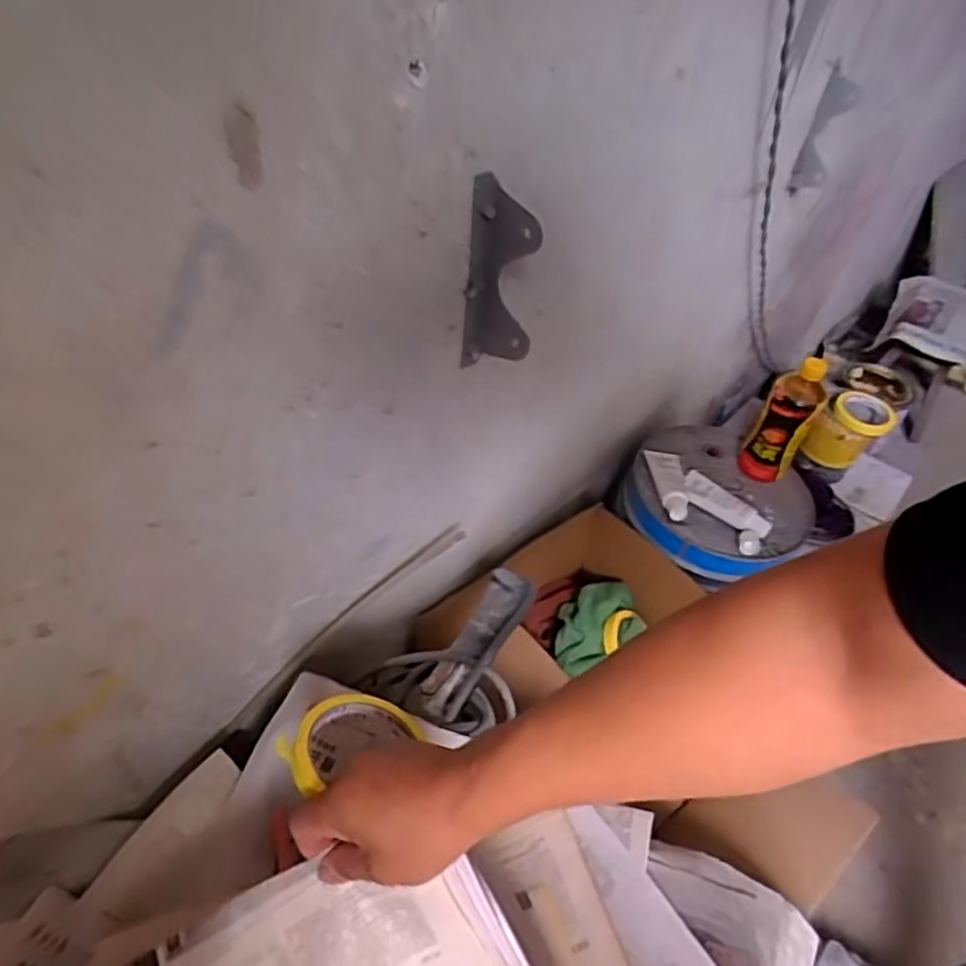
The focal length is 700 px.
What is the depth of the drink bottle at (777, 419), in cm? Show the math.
Edge pixels: (820, 356), (752, 479)
True size ~ 19.9 cm
Size in the image = sqrt((820 - 752)**2 + (479 - 356)**2) = 141 px
Distance = focal length * true size / size in the image = 700 * 19.9 / 141 = 98.8 cm
